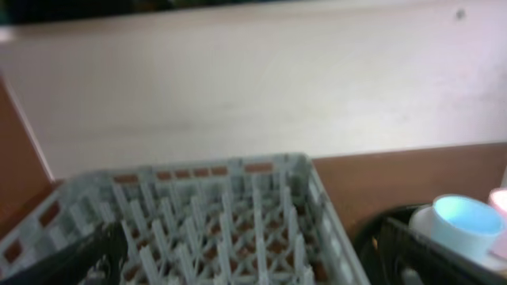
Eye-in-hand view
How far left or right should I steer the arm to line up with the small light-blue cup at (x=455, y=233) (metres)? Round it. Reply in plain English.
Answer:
To be in line with the small light-blue cup at (x=455, y=233), the fingertips should slide 0.28 m to the right.
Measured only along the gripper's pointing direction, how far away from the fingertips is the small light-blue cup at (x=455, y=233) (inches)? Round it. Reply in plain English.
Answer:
The forward distance from the fingertips along the tool axis to the small light-blue cup at (x=455, y=233) is 8 in.
